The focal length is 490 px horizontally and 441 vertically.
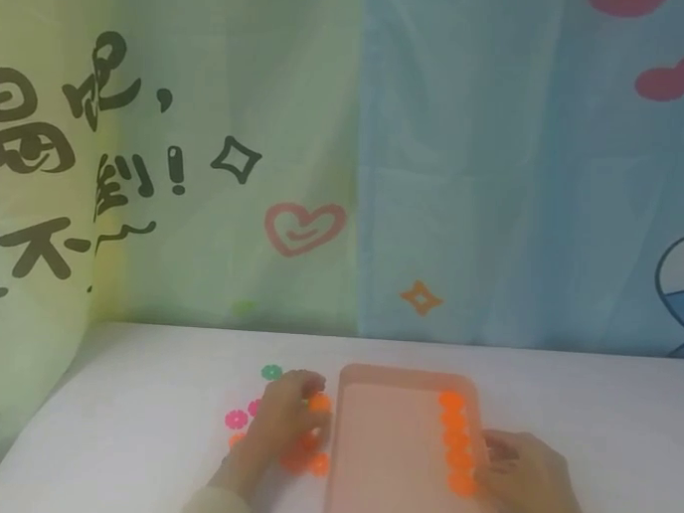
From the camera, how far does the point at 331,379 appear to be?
0.703 metres

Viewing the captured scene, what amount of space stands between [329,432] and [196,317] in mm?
356

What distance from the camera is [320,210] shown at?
2.331ft

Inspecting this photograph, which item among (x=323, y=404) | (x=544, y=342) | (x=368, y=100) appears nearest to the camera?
(x=368, y=100)

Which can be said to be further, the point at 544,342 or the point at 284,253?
the point at 544,342

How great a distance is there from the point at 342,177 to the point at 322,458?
407 millimetres

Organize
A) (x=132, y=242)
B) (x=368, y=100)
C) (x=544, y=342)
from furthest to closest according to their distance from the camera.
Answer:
(x=544, y=342), (x=132, y=242), (x=368, y=100)

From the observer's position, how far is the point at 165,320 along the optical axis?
2.836ft

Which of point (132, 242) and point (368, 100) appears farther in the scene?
point (132, 242)

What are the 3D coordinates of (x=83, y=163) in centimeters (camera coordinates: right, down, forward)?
(-31.3, -12.7, 55.8)

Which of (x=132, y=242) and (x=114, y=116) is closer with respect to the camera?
(x=114, y=116)

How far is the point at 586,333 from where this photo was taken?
823mm

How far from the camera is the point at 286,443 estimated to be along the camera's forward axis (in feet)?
1.877

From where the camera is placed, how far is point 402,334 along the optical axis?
32.54 inches

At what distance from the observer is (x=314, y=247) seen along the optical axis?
761 millimetres

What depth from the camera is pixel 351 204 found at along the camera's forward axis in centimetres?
70.4

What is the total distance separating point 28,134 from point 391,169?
434 millimetres

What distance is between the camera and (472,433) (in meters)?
0.673

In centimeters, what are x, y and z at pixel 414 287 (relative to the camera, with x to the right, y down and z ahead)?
(10.5, 5.2, 75.6)

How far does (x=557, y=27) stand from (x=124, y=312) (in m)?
0.773

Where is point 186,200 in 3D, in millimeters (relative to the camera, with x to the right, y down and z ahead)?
(-227, -93, 697)

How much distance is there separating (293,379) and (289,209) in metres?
0.261

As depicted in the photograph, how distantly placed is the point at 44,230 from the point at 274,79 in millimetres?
355
